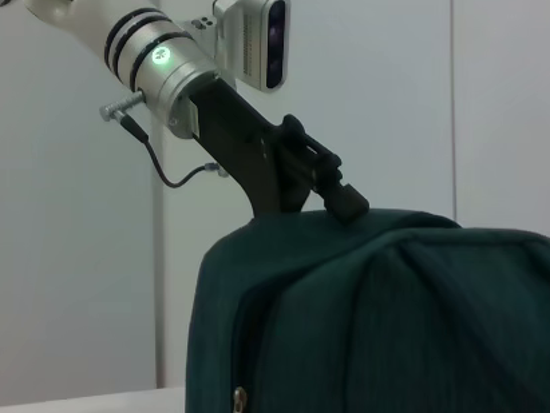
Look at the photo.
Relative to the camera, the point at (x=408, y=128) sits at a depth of 88 cm.
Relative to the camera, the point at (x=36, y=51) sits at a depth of 147 cm.
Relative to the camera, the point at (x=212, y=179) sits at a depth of 133 cm.
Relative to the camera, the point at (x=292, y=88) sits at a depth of 108 cm.
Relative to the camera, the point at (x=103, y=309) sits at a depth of 153 cm.
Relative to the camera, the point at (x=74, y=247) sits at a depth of 150 cm.
